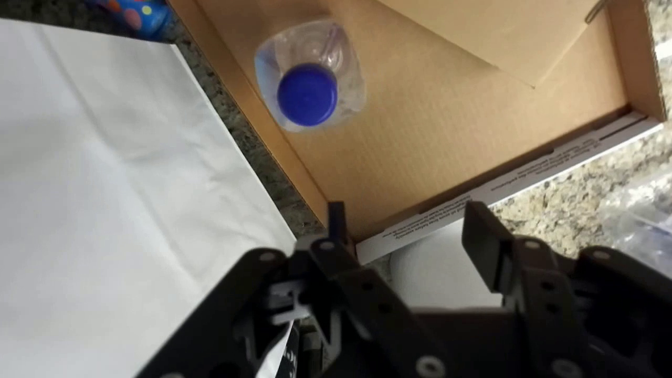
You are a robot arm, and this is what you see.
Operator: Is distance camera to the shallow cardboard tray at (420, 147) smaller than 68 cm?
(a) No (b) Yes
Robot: b
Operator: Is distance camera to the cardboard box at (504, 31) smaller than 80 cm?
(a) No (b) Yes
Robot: b
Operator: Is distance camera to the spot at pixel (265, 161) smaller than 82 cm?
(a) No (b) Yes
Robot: b
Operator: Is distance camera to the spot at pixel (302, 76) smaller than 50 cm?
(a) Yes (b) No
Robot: a
